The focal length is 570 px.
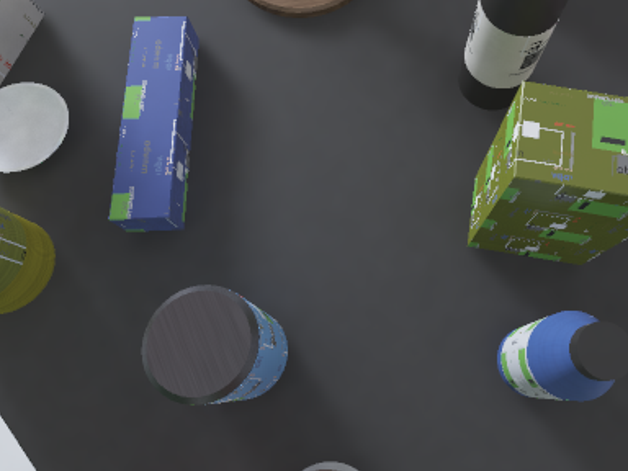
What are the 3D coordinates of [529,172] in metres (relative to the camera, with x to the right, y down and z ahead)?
(0.118, -0.034, 0.297)

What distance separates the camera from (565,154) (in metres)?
0.298

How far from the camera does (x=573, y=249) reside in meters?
0.405

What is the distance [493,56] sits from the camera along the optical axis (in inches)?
16.07

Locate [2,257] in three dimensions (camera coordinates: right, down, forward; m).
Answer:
(-0.211, 0.013, 0.426)

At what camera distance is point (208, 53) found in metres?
0.526

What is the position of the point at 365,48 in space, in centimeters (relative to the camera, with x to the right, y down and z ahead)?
(4.7, -17.4, 51.2)

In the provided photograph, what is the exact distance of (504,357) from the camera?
408 millimetres

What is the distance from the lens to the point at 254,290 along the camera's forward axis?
46.7 centimetres

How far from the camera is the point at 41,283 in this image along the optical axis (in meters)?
0.479

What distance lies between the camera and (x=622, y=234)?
351 mm

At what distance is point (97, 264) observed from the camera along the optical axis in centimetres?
48.5
